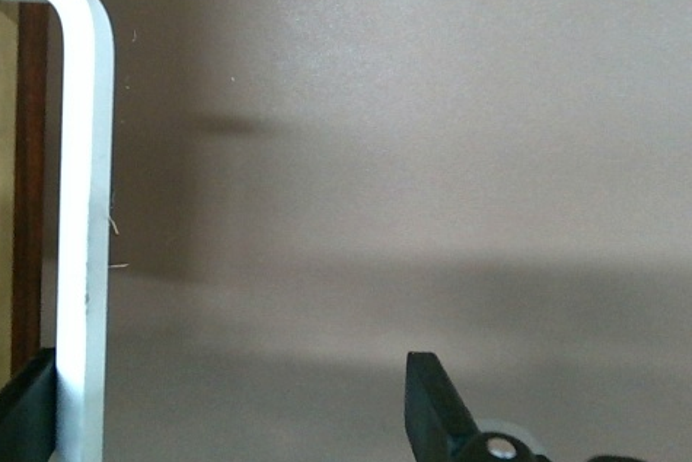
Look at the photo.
1. tool tip to the handle at [83, 233], in tool frame
3.4 centimeters left, 4.6 centimeters up, 3.2 centimeters back
